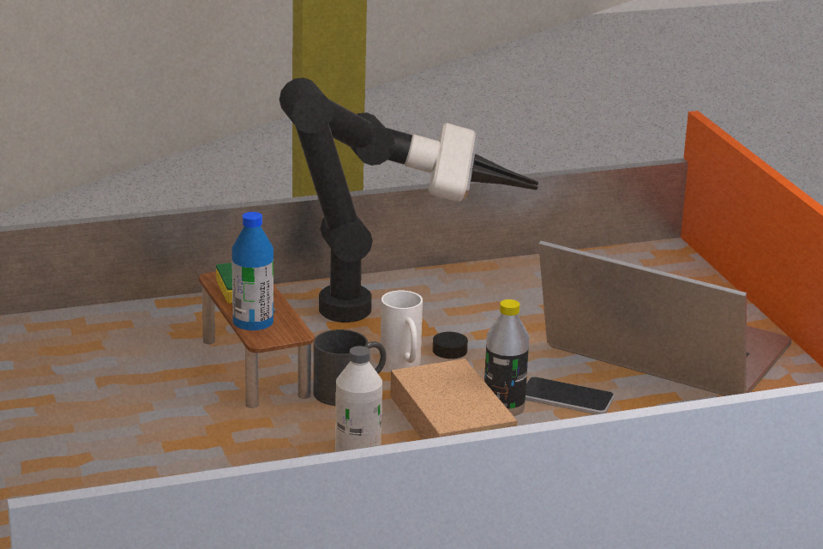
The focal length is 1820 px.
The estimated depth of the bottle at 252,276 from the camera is 278cm.
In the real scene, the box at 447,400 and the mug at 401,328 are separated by 19cm, point to point.
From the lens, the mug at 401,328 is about 292cm away.
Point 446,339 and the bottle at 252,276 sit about 39cm from each other.
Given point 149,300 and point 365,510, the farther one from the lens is point 149,300.
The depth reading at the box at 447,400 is 277cm.
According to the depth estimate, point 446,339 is 301cm from the camera.
